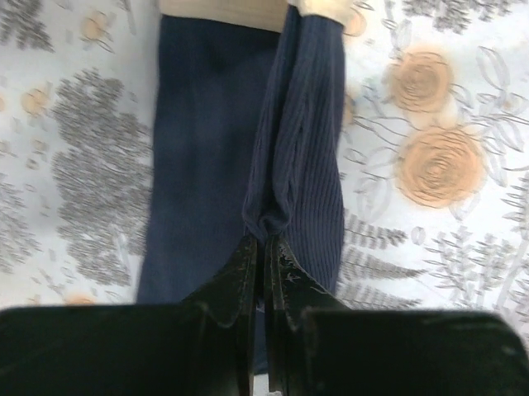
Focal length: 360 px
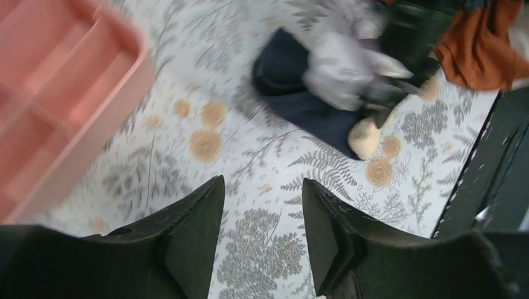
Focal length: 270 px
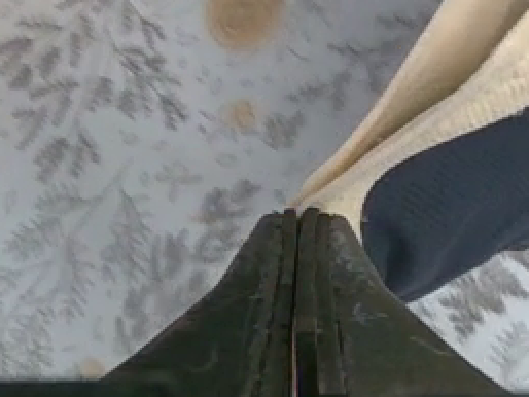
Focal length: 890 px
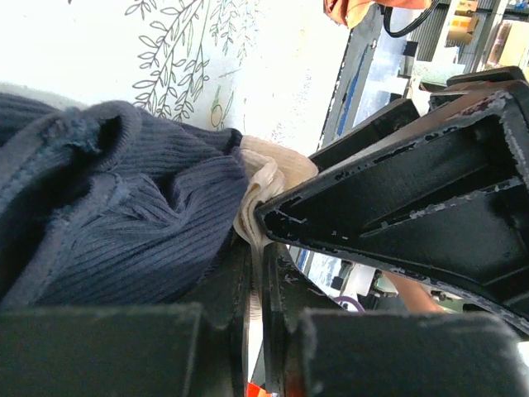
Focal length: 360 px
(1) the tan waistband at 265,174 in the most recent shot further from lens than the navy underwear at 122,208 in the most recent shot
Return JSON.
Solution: {"result": true}
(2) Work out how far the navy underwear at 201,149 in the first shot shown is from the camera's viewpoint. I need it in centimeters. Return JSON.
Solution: {"result_cm": 18.9}
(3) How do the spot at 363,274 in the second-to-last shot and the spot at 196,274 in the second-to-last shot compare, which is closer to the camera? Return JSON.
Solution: {"result": "spot at 363,274 in the second-to-last shot"}
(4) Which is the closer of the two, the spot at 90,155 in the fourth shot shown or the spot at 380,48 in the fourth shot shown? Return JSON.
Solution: {"result": "spot at 90,155 in the fourth shot shown"}
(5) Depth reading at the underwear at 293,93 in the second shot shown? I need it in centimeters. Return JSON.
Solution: {"result_cm": 34.5}
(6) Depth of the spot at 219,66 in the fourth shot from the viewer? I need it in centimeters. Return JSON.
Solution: {"result_cm": 12.8}
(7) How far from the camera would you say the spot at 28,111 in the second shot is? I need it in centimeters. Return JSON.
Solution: {"result_cm": 25.8}
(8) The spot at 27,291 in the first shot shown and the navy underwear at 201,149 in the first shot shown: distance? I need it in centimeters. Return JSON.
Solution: {"result_cm": 17.3}
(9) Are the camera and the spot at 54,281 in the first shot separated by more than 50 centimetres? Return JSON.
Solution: {"result": false}
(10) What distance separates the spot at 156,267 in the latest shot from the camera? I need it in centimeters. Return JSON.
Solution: {"result_cm": 9.3}
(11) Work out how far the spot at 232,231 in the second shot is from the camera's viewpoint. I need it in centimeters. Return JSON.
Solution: {"result_cm": 33.8}
